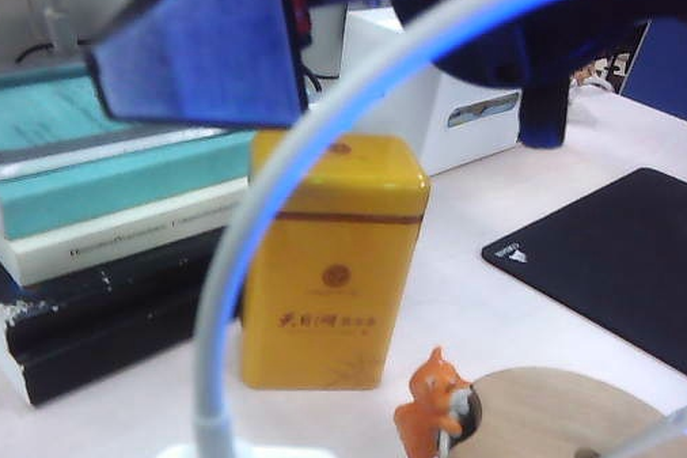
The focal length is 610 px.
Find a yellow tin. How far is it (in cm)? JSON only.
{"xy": [323, 287], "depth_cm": 31.1}
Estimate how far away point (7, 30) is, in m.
0.464
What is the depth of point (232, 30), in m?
0.125
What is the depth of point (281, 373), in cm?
34.5
